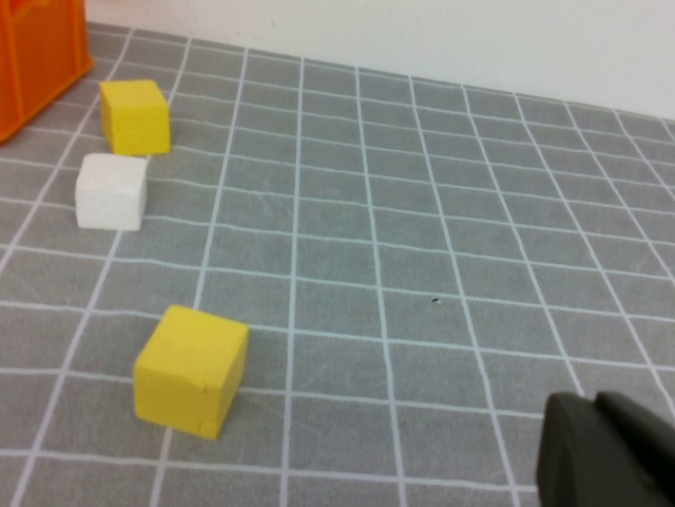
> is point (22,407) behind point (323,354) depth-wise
No.
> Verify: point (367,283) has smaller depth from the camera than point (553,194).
Yes.
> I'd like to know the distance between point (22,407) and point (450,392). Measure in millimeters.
189mm.
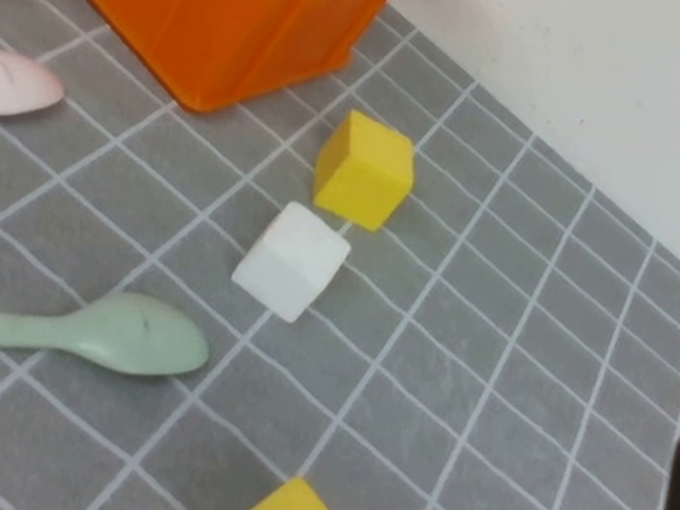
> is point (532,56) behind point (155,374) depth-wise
Yes.
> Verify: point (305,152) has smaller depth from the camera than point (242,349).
No.
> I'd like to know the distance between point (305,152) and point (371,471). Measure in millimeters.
173mm.
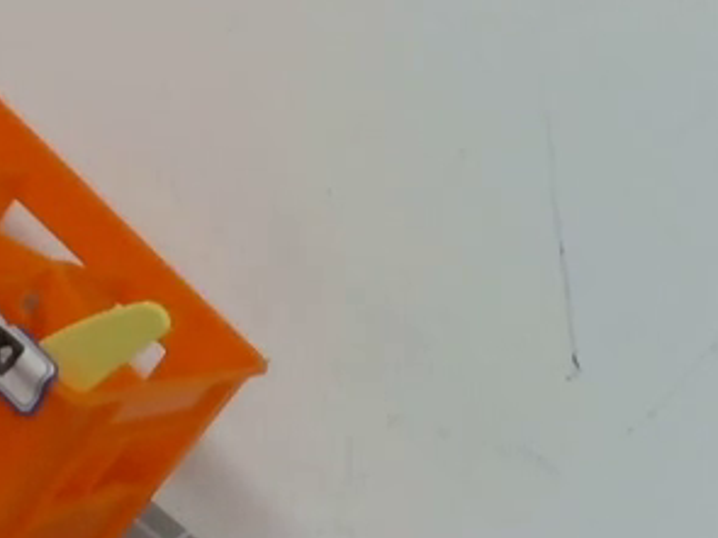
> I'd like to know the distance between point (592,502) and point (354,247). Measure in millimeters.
161mm.
